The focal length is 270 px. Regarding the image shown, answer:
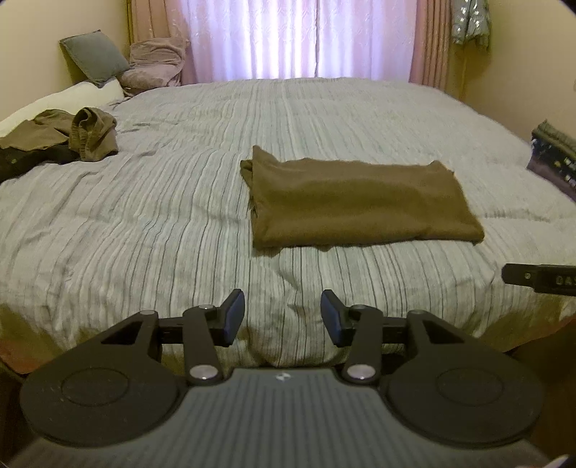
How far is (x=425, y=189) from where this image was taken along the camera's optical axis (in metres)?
0.404

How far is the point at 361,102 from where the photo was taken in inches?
38.96

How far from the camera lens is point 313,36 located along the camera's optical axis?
1.651 m

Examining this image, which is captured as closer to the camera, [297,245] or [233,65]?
[297,245]

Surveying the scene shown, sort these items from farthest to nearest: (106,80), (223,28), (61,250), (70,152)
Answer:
(223,28) > (106,80) > (70,152) > (61,250)

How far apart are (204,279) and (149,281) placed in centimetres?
7.2

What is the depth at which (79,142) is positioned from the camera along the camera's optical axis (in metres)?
0.497

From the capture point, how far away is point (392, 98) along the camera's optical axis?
1094mm

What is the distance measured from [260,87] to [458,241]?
1.197 meters

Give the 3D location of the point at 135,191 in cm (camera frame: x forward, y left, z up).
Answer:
(45.7, 28.6, 7.4)

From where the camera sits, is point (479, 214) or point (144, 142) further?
point (144, 142)

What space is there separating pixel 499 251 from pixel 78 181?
79.4cm

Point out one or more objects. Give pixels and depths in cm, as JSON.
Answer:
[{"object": "bed", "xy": [151, 215], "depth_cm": 40.2}, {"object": "pink curtains", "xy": [302, 37], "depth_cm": 165.4}, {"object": "mauve cushion", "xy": [155, 66], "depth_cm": 142.9}, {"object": "grey pillow", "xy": [95, 58], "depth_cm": 99.6}]

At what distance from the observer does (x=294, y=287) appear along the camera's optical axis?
30.3 centimetres

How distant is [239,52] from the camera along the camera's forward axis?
169.7 centimetres

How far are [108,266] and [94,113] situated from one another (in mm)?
467

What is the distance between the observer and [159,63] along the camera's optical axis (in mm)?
1487

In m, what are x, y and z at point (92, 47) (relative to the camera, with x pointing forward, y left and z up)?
(0.961, 1.095, 1.039)
